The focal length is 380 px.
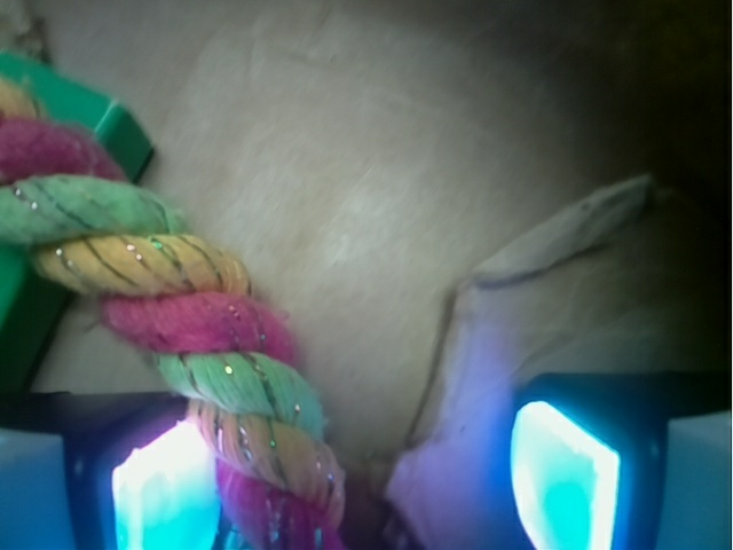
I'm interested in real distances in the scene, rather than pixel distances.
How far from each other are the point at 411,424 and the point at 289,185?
0.158ft

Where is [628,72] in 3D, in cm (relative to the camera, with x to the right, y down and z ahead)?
(5.4, -4.0, 6.7)

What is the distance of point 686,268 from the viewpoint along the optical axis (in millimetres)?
67

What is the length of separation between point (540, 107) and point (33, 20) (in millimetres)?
108

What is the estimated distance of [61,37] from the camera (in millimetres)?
70

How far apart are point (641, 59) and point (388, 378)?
0.08m

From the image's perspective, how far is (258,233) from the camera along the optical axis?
0.07 m

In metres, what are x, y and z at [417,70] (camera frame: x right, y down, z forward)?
(0.014, -0.041, 0.073)

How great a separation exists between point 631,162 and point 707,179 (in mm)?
16

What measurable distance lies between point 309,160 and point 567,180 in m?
0.05

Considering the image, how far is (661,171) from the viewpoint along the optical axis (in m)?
0.07

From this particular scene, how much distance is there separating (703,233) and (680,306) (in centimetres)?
1.6

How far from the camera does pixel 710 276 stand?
0.07 metres

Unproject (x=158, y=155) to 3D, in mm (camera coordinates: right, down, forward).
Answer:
(-35, -23, 69)

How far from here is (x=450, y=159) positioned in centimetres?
7.2

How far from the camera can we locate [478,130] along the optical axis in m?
0.07

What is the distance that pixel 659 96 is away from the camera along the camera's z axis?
6.7 centimetres

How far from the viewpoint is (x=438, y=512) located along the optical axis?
0.201 feet
